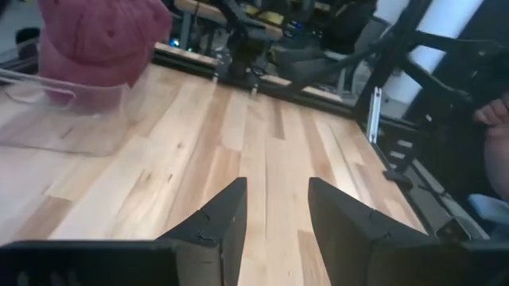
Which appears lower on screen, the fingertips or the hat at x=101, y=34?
The fingertips
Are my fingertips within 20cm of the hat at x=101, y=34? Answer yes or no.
No
